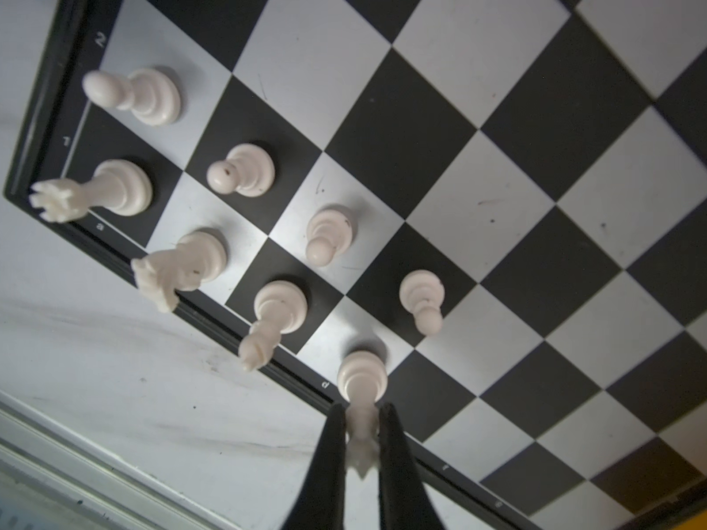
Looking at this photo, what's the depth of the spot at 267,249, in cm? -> Roughly 11.3 centimeters
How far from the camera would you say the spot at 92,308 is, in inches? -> Roughly 6.1 inches
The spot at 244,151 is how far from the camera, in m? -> Roughly 0.095 meters
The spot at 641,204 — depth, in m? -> Roughly 0.095 meters
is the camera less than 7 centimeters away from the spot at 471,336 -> No
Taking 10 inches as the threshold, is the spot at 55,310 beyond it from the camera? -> No
